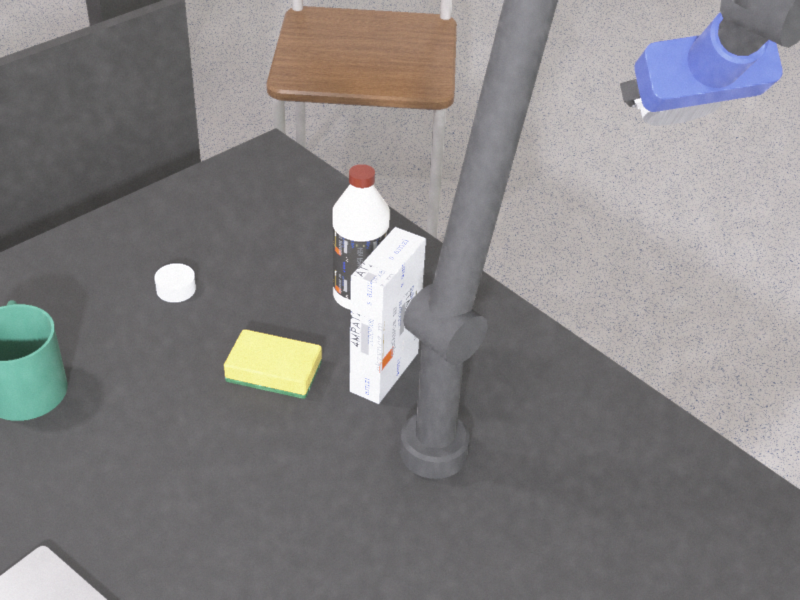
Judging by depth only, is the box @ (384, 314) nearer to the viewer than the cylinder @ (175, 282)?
Yes.
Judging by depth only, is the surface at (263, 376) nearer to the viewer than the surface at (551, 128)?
Yes.
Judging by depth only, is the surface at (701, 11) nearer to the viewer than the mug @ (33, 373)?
No.
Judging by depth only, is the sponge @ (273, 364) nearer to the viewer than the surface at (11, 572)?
No.
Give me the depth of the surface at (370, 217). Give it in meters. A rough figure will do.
~1.3 m.
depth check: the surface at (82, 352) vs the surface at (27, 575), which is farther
The surface at (82, 352).
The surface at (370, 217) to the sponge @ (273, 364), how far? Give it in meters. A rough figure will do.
~0.2 m.
